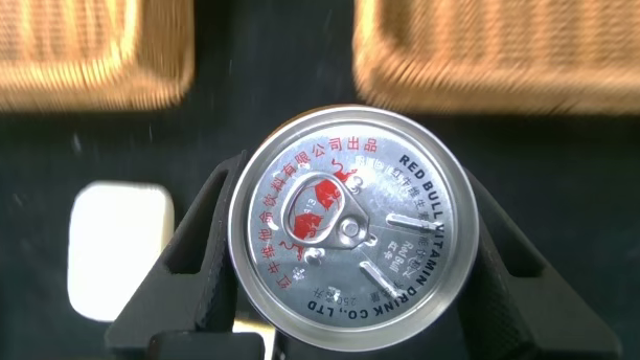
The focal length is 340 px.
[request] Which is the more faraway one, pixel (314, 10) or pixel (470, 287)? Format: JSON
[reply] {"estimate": "pixel (314, 10)"}
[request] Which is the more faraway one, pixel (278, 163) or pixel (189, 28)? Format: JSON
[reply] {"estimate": "pixel (189, 28)"}
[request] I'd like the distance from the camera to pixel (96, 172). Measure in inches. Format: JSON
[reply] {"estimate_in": 9.2}
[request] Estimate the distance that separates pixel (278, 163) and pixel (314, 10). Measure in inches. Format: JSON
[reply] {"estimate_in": 6.8}
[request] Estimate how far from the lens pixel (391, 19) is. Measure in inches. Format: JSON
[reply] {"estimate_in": 8.5}
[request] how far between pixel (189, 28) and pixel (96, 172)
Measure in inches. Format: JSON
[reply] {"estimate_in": 4.7}
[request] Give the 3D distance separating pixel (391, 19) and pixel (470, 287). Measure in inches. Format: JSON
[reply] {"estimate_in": 7.1}
